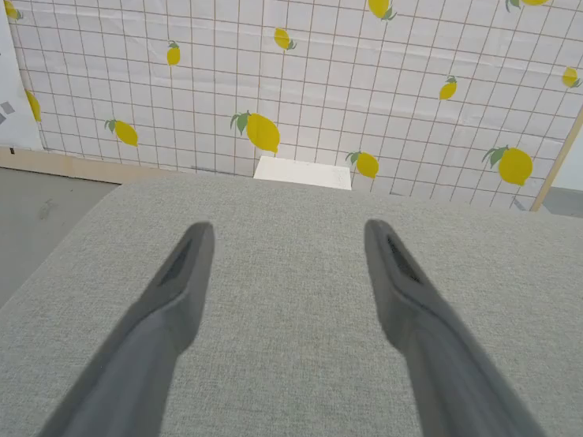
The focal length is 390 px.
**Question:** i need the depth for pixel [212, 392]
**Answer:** 8.4 inches

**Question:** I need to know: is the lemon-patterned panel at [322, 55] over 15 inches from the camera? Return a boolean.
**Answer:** True

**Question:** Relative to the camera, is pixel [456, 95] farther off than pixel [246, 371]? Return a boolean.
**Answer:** True

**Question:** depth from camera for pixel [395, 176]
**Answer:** 36.3 inches

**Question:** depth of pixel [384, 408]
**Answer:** 8.4 inches

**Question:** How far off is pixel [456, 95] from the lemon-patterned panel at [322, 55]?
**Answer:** 11.4 inches

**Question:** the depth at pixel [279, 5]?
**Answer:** 28.8 inches

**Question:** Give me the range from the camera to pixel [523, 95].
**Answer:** 31.3 inches

